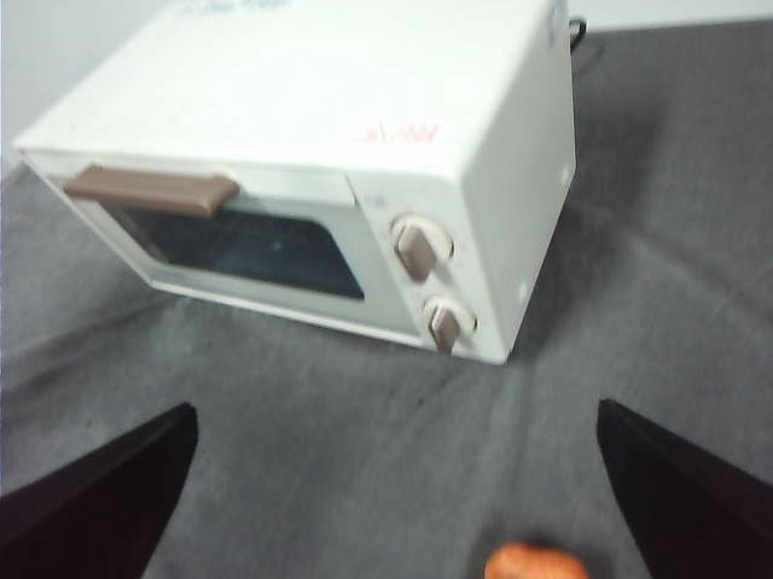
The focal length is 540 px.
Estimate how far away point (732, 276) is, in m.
0.40
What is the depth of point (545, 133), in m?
0.35
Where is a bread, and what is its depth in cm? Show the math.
Pixel: (536, 562)
Edges: (487, 560), (580, 560)
Apparent size = 580 - 487 = 93 px
Real size ≈ 5.0 cm
Depth = focal length · real size / apparent size = 540 · 5.0 / 93 = 29.0 cm
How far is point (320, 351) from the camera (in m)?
0.46
